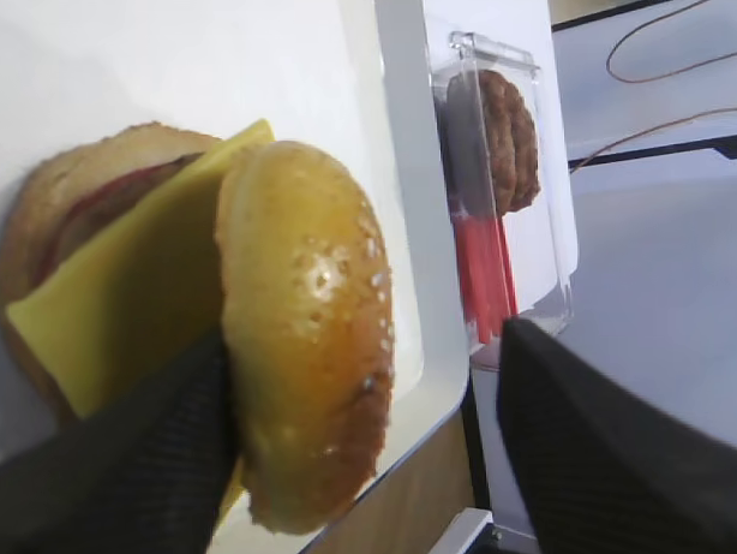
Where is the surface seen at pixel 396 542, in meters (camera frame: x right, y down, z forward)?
(0.077, 0.722, 1.654)

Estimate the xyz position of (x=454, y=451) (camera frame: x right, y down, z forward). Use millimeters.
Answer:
(281, 569, 1968)

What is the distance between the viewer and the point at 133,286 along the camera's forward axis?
131 mm

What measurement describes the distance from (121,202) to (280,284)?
6.7cm

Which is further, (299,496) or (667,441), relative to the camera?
(299,496)

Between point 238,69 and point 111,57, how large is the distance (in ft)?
0.184

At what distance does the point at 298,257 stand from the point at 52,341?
0.181 ft

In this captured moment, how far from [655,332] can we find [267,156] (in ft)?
4.998

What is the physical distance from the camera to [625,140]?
3.269 ft

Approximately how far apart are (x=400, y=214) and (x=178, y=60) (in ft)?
0.517

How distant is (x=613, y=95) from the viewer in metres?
1.138

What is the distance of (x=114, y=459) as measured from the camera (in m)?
0.070

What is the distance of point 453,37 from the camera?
0.311 metres

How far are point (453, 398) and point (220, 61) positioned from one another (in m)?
0.210

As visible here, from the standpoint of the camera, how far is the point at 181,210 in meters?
0.141

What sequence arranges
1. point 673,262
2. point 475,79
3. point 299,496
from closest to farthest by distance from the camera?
point 299,496 → point 475,79 → point 673,262

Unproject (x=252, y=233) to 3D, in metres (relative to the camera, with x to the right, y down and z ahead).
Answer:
(-0.021, -0.008, 0.104)

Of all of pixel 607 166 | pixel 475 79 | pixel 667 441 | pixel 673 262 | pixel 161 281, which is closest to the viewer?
pixel 667 441

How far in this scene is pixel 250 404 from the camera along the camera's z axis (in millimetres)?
105

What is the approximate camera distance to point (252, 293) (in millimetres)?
101

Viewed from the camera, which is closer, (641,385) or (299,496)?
(299,496)

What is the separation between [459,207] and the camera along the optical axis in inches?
13.05

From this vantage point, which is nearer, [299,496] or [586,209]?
[299,496]
